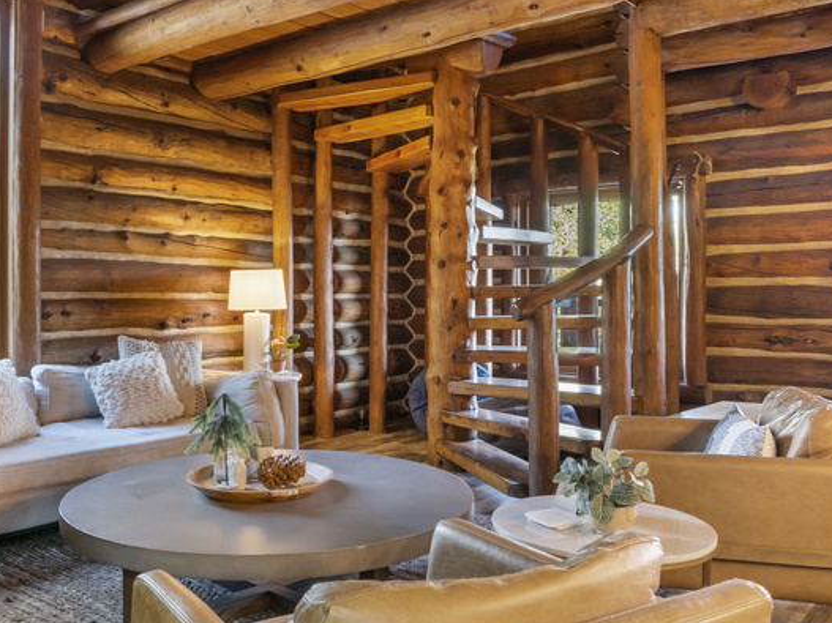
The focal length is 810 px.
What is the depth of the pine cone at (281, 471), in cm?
281.6
